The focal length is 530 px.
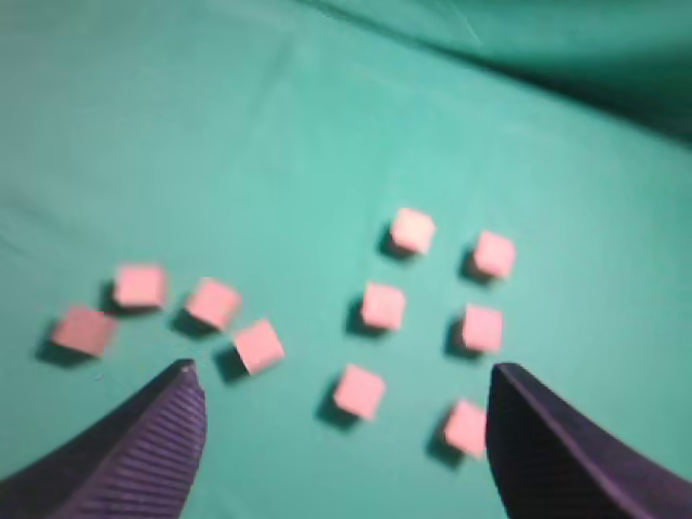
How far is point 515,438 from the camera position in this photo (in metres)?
0.10

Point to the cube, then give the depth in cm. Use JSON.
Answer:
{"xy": [357, 390], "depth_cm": 40.8}

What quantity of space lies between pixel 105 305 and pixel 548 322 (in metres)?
0.39

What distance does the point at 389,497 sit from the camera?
0.41 meters

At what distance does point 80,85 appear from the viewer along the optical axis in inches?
20.88

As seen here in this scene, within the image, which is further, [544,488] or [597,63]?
[597,63]

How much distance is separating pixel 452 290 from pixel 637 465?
1.335ft

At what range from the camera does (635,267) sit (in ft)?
1.71

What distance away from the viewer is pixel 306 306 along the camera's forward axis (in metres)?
0.46

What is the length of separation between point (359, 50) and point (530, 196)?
24.3 centimetres

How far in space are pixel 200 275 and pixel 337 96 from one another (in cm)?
24.0

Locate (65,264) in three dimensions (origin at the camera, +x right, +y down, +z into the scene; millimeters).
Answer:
(-238, 21, 451)

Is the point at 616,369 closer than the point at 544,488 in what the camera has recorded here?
No

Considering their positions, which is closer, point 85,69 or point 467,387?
point 467,387

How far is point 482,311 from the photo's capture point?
0.45m

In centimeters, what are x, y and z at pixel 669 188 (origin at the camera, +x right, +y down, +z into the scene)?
(33.7, -5.4, 56.1)

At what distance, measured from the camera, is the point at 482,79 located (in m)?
0.59

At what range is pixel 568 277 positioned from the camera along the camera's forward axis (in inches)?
20.08
